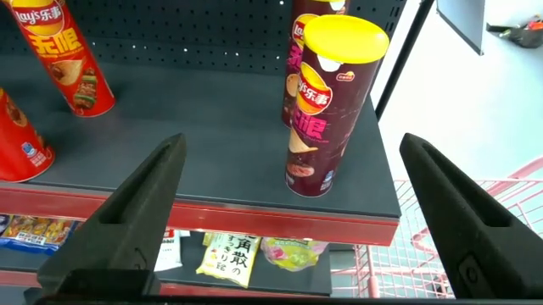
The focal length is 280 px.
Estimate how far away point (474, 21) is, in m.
0.548
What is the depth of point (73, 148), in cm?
40.1
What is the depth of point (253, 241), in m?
0.725
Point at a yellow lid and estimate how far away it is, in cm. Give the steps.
Location: (344, 38)
Opposite edges: (305, 28), (386, 49)
Apparent size = sqrt((386 - 305)^2 + (49 - 28)^2) = 84 px
Physical size: about 6.4 cm
Distance from the camera = focal length * physical size / apparent size = 280 * 6.4 / 84 = 21.3 cm
